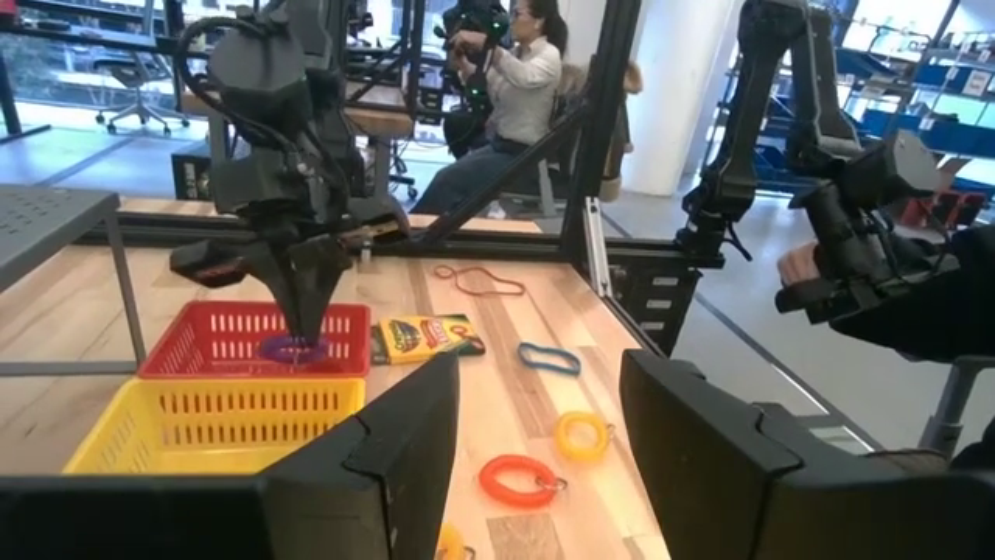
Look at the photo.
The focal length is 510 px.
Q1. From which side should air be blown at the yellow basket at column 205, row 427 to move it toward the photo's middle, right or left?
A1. Left

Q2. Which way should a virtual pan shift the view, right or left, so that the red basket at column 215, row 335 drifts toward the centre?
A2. Left

